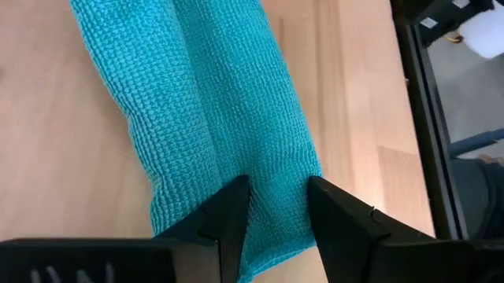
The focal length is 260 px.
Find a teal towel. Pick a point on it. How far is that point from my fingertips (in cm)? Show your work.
Where the fingertips would meet: pixel (277, 188), depth ≈ 11.0 cm
Teal towel: pixel (186, 54), depth ≈ 11.5 cm
Forward = object depth − fingertip depth = 11.5 − 11.0 = 0.5 cm
Right of the fingertips ≈ -4.1 cm
Down from the fingertips ≈ -6.0 cm
Straight-line distance = √(forward² + right² + down²) = √(0.5² + (-4.1)² + (-6.0)²) = 7.3 cm
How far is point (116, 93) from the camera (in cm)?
9.9
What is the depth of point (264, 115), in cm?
11.6
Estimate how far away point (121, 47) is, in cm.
10.1
